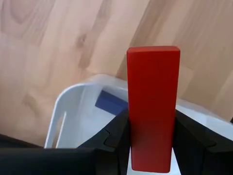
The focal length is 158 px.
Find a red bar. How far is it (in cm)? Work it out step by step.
Pixel: (152, 87)
Endpoints: (128, 109), (175, 109)
Span in pixels = 175 - 128 = 47 px
True span ≈ 2.4 cm
Depth = focal length * true span / span in pixels = 158 * 2.4 / 47 = 8.1 cm
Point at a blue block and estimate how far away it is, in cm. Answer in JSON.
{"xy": [110, 102], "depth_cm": 20.2}
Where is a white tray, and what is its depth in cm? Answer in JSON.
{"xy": [69, 109], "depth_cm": 20.0}
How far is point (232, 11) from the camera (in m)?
0.189
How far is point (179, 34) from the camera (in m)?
0.191
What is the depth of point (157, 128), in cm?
8.5
